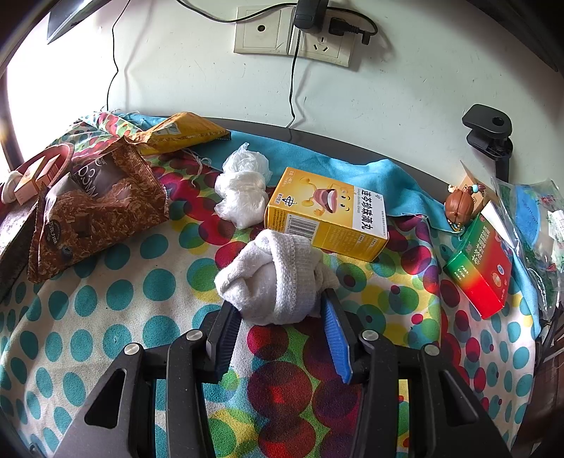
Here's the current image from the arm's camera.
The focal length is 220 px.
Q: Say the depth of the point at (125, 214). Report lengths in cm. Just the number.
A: 12.8
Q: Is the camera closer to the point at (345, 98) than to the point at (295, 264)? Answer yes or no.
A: no
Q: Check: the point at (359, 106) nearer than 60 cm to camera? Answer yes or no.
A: yes
